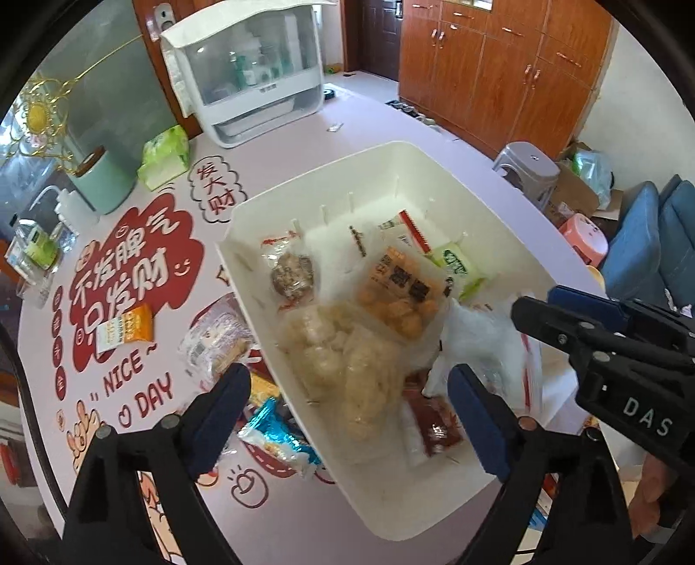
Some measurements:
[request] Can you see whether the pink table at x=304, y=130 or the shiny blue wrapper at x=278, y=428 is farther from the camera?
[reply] The pink table
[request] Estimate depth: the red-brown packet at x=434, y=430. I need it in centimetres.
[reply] 20.6 centimetres
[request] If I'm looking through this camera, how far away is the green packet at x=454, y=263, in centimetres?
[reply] 27.7 centimetres
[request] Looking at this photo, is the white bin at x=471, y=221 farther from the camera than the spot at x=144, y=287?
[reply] No
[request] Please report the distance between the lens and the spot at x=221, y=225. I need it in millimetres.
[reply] 344 millimetres
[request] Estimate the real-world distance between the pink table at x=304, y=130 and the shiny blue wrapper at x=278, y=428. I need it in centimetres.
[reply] 49.2 centimetres
